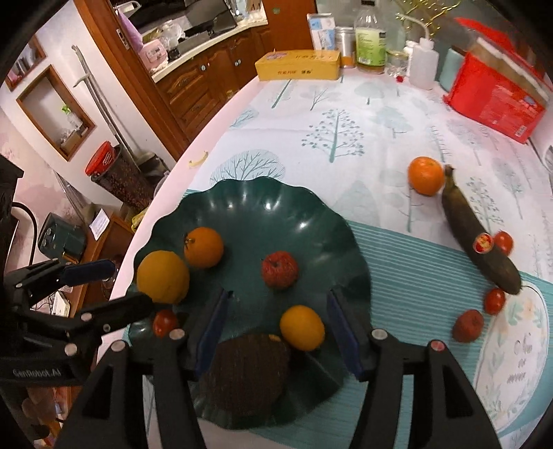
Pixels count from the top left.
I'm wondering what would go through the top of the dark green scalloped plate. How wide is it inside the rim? around 22 cm
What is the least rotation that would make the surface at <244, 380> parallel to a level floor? around 14 deg
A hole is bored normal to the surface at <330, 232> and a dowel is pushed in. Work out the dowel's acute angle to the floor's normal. around 30 deg
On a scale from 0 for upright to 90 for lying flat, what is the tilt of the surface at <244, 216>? around 75 deg
